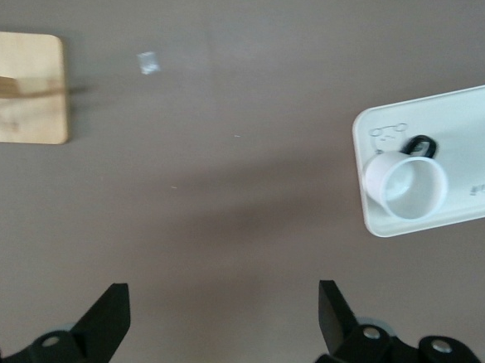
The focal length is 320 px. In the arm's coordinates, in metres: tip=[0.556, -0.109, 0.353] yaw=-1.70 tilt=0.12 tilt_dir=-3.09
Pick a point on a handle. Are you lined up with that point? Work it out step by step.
Handle: at (414, 145)
Going straight down, the gripper lands at: (235, 161)
Gap right in the picture: about 0.280 m
Gap up in the picture: about 0.022 m
Picture right, in the arm's axes = (cos(yaw), sin(yaw)) = (cos(-1.70), sin(-1.70)) = (-0.129, -0.992)
Picture up, in the arm's axes = (-sin(yaw), cos(yaw)) = (0.992, -0.129)
Move = gap right * picture right + gap up * picture up = 0.280 * (-0.129, -0.992) + 0.022 * (0.992, -0.129) = (-0.014, -0.281) m
New position = tip + move = (0.556, -0.109) + (-0.014, -0.281) = (0.542, -0.390) m
Distance to move = sqrt((-0.014)^2 + (-0.281)^2) = 0.281 m
Lined up (within 0.02 m)? 0.281 >= 0.02, so no
